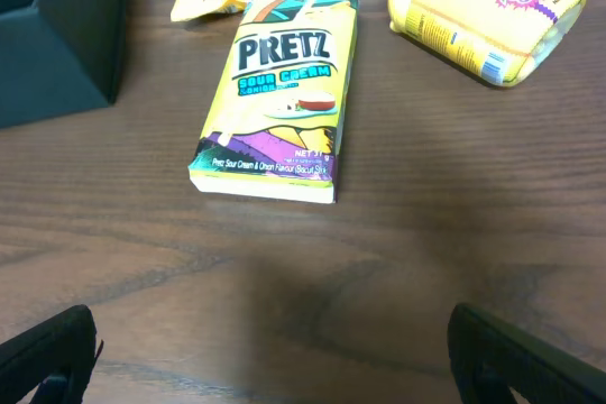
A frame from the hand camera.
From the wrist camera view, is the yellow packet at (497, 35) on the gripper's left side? No.
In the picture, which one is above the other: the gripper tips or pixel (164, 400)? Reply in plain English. The gripper tips appear above pixel (164, 400) in the picture.
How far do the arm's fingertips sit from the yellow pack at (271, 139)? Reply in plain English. It measures 11.5 cm.
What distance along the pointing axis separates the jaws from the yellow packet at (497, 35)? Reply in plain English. 14.3 cm or so.
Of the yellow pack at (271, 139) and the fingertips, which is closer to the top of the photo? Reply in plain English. The yellow pack at (271, 139) is nearer the top of the photo than the fingertips.
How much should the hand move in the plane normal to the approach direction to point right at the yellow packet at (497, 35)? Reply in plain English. Shift 12.4 cm to the right and 7.1 cm up.
